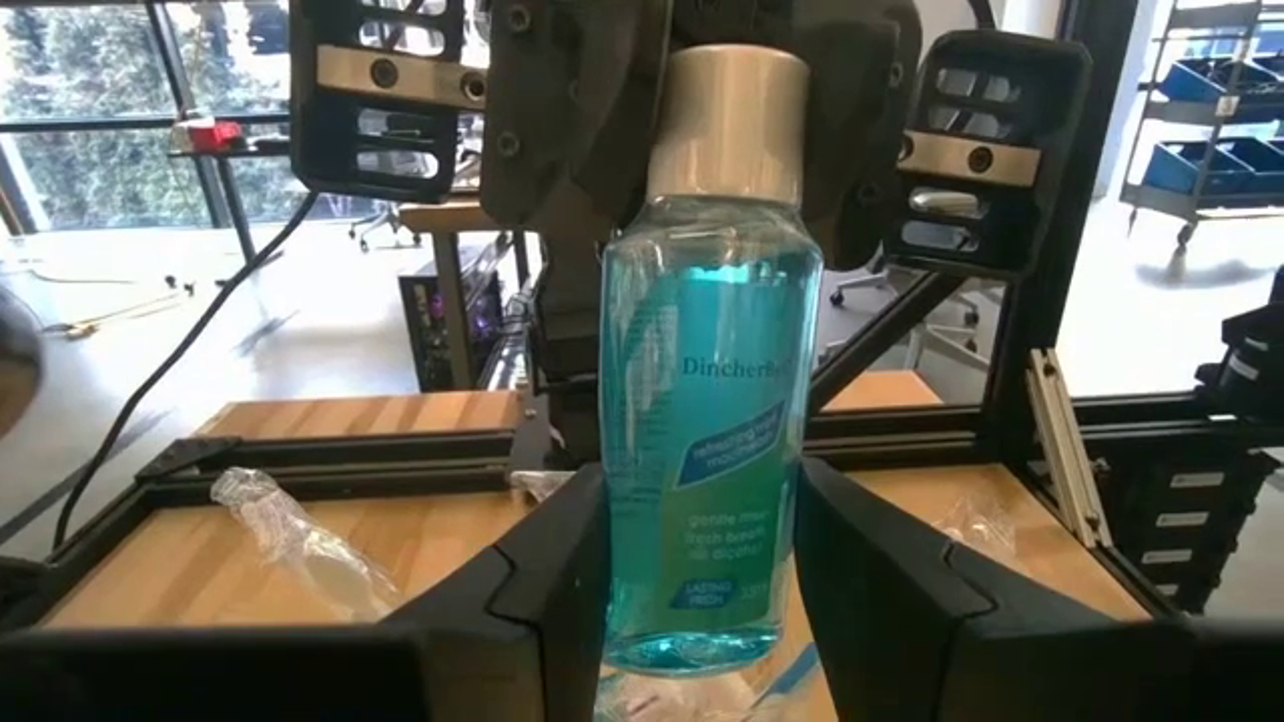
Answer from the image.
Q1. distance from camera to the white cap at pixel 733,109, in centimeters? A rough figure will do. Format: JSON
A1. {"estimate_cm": 9}

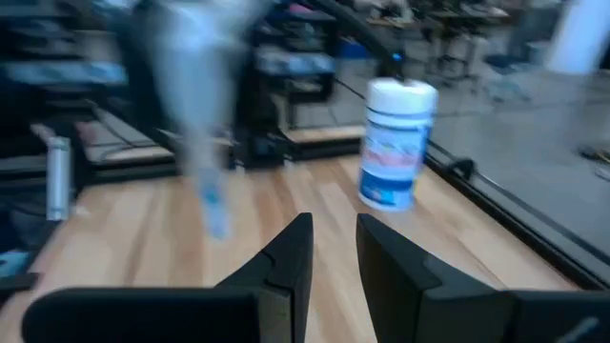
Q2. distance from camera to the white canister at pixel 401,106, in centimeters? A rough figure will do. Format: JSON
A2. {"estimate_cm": 47}

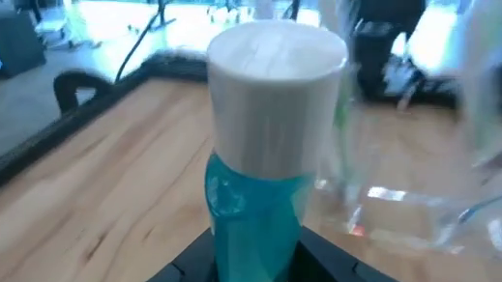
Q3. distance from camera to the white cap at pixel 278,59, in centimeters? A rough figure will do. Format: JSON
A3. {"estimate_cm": 5}

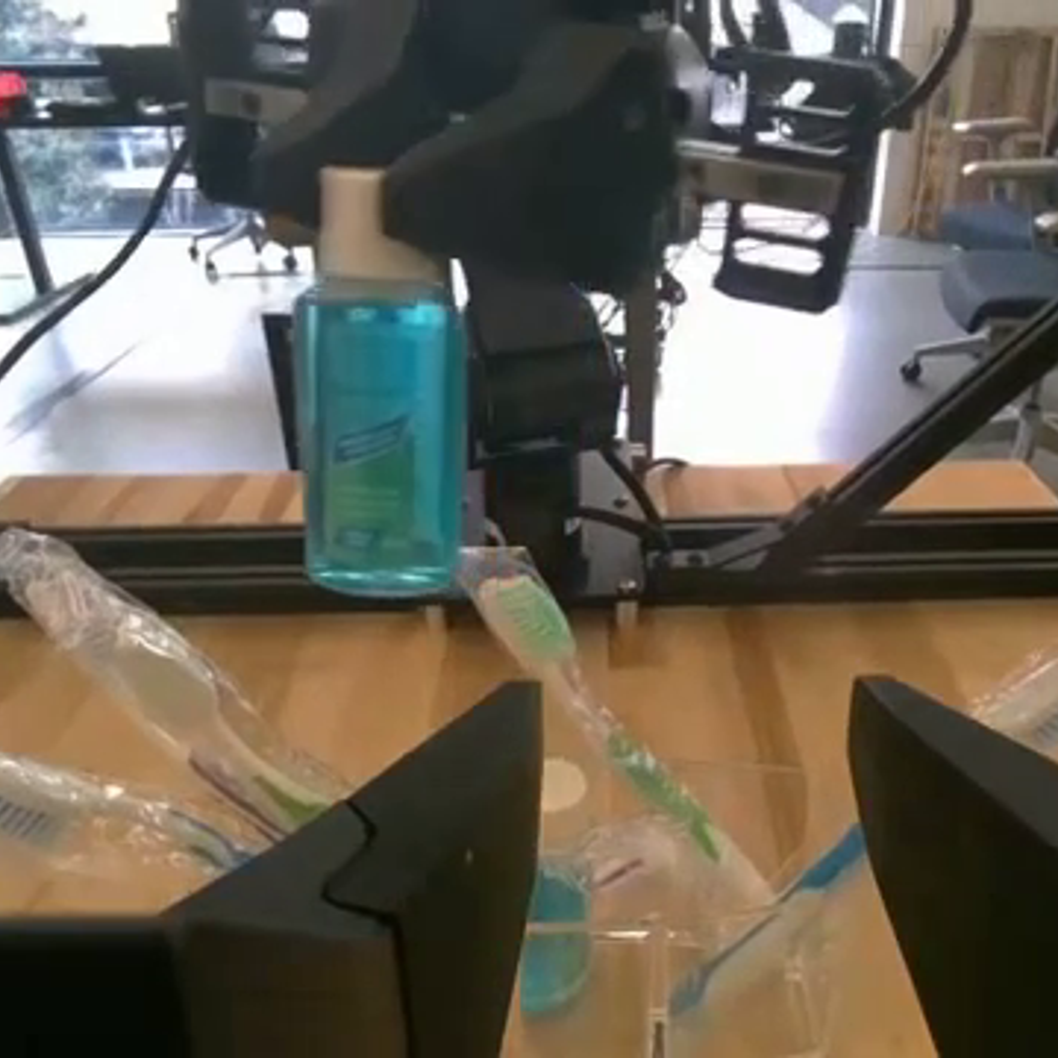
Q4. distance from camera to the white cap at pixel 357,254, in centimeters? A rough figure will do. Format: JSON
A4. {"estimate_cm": 18}

